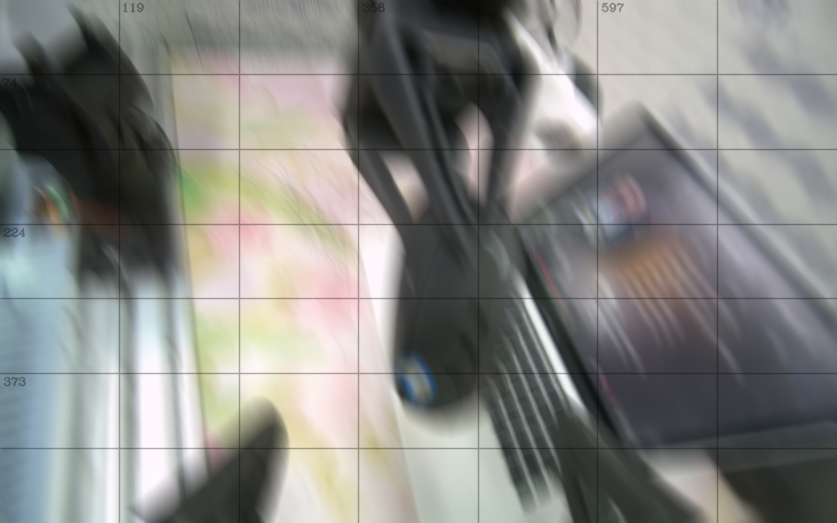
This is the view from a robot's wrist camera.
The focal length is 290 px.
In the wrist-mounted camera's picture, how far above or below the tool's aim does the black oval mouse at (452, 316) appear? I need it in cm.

1.7 cm up

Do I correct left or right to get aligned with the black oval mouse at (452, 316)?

Right

